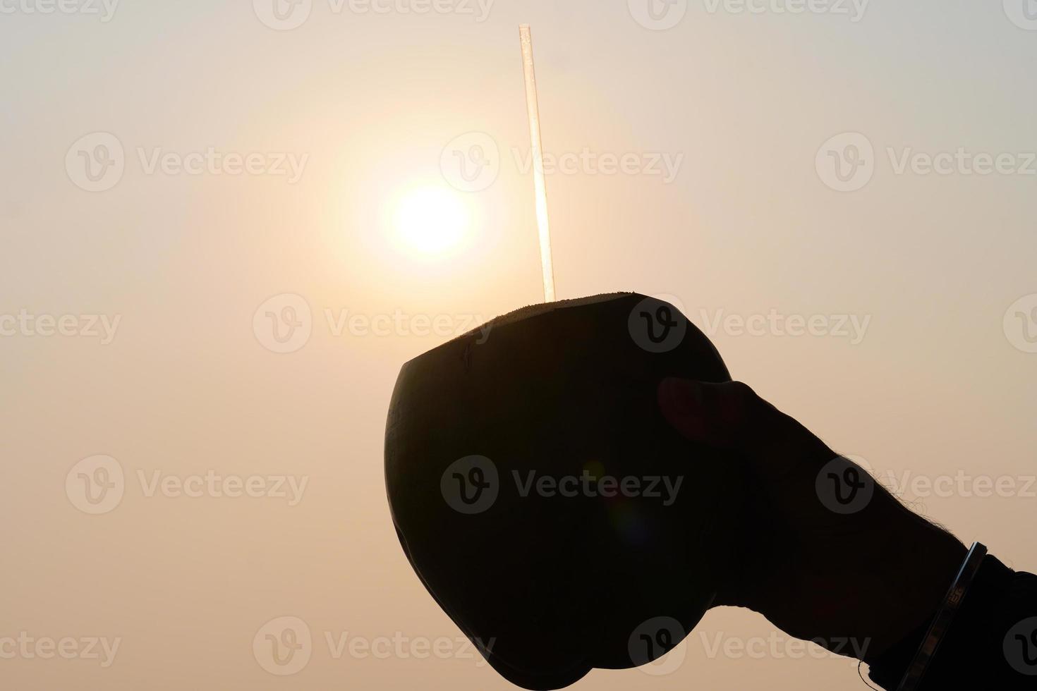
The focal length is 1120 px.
Query: I need to know: is the white straw located at (537, 163) over 10 inches from the camera? True or false?
Result: True
Query: What's the distance from my viewpoint to the spot at pixel (698, 424)?
Result: 12.5 inches
Query: Any idea how far the spot at pixel (868, 541) is from the white straw located at (537, 163)?
Result: 9.3 inches
